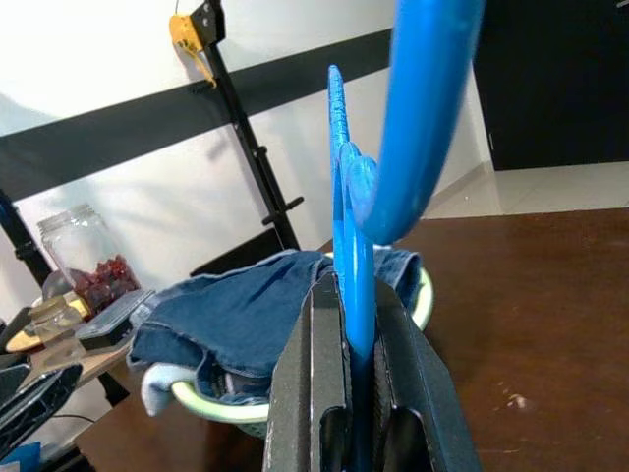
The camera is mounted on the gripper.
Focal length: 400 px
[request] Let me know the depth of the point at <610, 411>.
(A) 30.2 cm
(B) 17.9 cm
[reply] A
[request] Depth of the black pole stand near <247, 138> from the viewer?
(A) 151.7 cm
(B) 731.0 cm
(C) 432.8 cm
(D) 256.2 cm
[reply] A
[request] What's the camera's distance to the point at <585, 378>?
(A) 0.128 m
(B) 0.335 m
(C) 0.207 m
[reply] B
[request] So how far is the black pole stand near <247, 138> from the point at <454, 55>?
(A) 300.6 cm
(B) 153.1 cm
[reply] B
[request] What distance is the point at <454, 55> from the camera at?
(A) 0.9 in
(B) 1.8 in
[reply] B
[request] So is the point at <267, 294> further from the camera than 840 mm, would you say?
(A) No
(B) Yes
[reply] A
